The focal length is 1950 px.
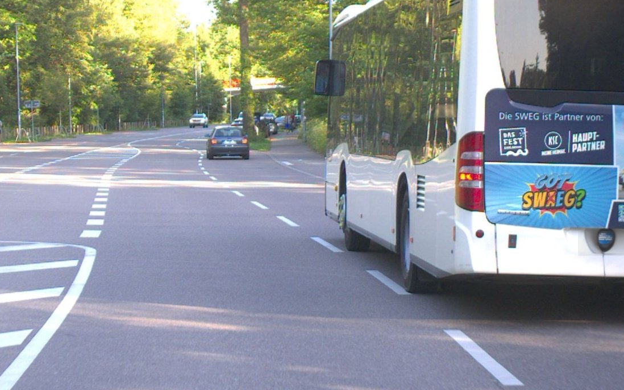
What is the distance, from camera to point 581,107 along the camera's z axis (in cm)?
1379

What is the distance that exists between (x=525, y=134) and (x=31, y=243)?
434 inches

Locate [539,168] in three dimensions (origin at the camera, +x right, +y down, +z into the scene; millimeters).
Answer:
(1595, -184, 13759)

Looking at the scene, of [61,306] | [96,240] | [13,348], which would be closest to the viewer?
[13,348]

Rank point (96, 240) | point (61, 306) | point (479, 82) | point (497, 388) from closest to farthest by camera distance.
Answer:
1. point (497, 388)
2. point (479, 82)
3. point (61, 306)
4. point (96, 240)

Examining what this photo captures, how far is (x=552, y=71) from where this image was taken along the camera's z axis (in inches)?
538

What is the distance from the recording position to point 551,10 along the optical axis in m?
13.7

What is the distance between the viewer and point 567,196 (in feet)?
45.2

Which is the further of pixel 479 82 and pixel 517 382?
pixel 479 82

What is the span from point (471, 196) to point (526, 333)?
1092mm

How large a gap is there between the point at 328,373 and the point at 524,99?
9.52ft

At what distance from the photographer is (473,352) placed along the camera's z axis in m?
13.1

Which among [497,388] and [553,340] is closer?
[497,388]

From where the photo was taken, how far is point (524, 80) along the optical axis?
45.1 feet

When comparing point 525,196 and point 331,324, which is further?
point 331,324

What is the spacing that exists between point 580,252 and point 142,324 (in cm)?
327

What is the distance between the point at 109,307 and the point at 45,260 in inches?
200

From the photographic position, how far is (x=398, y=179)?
1933cm

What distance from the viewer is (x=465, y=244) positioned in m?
14.9

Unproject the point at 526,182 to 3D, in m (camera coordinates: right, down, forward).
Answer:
(1.51, -0.09, 13.78)

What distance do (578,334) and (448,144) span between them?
2318 mm

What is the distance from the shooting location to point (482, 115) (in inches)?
556

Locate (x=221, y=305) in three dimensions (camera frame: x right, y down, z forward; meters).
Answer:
(-0.75, 0.91, 16.17)
